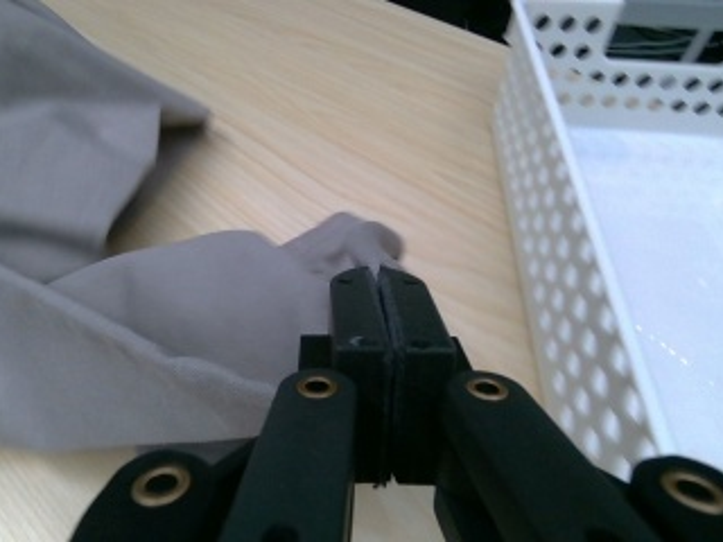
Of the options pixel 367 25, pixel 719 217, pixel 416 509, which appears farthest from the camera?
pixel 367 25

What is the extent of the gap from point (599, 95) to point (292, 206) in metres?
0.218

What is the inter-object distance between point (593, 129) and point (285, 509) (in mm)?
366

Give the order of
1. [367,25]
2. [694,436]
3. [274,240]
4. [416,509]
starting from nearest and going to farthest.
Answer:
[416,509]
[694,436]
[274,240]
[367,25]

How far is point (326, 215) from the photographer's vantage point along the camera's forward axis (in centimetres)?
28.2

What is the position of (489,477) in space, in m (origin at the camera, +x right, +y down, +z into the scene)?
(0.015, 0.024, 0.058)

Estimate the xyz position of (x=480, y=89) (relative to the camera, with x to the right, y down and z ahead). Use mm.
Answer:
(89, -137, 378)

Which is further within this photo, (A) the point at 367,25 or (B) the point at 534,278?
(A) the point at 367,25

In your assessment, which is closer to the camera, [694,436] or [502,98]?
[694,436]

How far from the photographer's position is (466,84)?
0.379 m

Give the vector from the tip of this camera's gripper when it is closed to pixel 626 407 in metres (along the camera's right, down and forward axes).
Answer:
(0.079, 0.034, 0.040)

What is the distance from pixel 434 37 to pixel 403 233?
0.235 metres

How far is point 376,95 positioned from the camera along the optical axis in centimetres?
36.2

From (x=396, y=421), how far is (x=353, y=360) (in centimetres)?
1.2

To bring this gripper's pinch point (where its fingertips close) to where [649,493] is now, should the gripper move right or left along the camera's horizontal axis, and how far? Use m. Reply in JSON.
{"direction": "right", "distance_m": 0.031}

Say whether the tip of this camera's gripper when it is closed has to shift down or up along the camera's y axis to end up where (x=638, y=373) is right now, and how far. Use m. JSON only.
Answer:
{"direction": "down", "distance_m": 0.023}

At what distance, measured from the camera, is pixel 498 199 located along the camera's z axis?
11.88 inches

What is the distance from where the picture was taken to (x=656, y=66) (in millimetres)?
321

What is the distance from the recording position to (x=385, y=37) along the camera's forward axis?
1.377ft

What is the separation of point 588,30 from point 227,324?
277mm

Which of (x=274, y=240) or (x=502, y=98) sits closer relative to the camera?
(x=274, y=240)

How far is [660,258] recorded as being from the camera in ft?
0.924

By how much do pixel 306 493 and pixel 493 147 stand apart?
31.5 centimetres

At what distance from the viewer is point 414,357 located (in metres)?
0.075

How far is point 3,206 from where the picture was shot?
211mm

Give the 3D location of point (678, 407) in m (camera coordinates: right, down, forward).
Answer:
(0.139, 0.060, 0.226)

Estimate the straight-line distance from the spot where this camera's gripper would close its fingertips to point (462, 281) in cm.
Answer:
15.6
